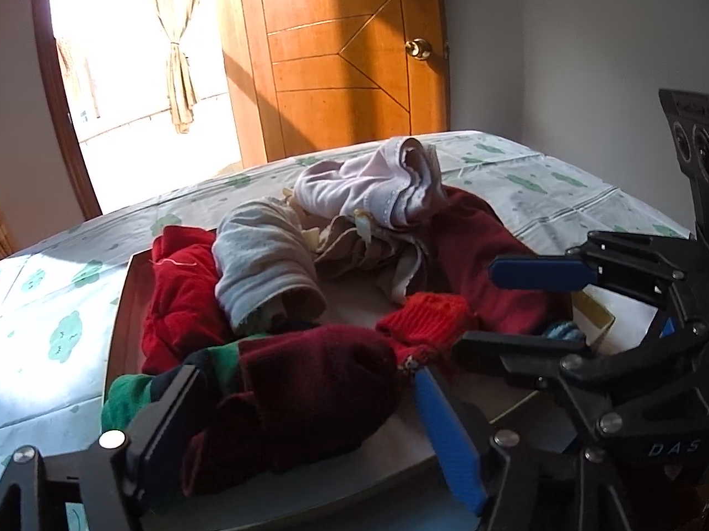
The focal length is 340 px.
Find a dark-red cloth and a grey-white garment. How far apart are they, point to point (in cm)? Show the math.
Dark-red cloth: at (185, 320), depth ≈ 17.1 cm
Grey-white garment: at (268, 285), depth ≈ 17.4 cm
Offset across the image ≈ 4.8 cm
Depth offset = 17.4 - 17.1 = 0.3 cm
Distance = √(offset across the image² + depth offset²) = √(4.8² + 0.3²) = 4.8 cm
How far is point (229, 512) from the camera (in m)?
0.12
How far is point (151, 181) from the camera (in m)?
2.17
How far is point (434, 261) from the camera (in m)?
0.21
